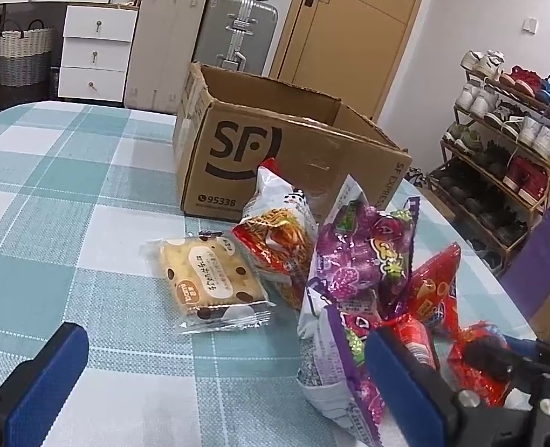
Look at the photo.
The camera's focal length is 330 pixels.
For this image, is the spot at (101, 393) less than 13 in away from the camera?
Yes.

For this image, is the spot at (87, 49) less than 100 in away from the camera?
Yes.

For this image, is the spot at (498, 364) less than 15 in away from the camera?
Yes.

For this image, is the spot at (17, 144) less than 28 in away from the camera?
Yes.

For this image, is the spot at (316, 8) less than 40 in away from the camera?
No.

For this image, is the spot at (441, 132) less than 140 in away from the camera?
Yes.

